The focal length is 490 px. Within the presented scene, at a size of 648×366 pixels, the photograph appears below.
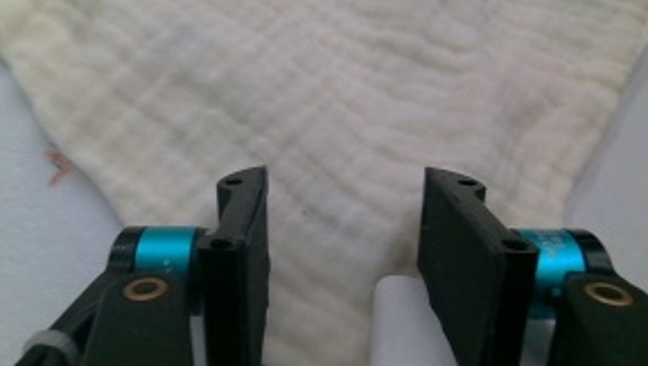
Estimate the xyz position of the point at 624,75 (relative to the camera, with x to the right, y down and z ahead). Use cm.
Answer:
(8.8, -3.2, 14.9)

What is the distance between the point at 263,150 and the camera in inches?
4.37

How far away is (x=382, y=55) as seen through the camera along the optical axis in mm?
146

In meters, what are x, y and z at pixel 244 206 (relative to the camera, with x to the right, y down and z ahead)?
(-0.013, 0.004, 0.082)

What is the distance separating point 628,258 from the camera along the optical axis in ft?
0.395

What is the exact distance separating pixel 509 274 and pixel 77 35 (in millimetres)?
134

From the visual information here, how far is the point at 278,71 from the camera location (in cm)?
13.8

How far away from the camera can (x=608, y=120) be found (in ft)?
0.459

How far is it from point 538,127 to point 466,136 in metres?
0.021

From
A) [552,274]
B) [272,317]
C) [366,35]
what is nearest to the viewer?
[552,274]

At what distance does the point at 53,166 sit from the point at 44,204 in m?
0.011

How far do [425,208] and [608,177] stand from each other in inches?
2.48

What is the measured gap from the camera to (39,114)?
5.03 inches

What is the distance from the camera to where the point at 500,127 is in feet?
0.447

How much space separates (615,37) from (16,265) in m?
0.180

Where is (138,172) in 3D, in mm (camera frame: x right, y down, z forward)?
(-47, -3, 122)

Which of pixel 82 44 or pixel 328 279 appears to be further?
pixel 82 44

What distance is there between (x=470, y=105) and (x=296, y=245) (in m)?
0.066

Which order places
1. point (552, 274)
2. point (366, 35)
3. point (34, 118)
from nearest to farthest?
point (552, 274) < point (34, 118) < point (366, 35)

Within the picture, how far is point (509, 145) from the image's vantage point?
0.439 ft

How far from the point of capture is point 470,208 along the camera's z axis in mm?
83

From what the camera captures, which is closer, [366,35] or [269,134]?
[269,134]

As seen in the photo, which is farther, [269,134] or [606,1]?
[606,1]
